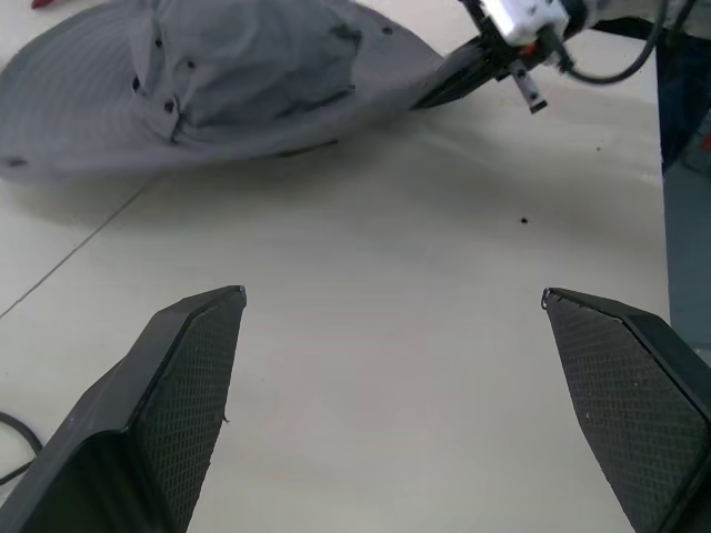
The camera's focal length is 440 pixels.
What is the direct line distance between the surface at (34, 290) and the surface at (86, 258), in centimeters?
3.2 cm
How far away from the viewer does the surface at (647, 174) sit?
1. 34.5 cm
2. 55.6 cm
1. 34.5 cm
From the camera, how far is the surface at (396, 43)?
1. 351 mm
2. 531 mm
1. 351 mm
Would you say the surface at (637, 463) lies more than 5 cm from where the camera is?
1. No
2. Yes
2. Yes
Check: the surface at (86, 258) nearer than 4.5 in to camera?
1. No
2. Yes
1. No
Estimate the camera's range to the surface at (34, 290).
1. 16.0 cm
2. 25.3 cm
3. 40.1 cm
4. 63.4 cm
2. 25.3 cm
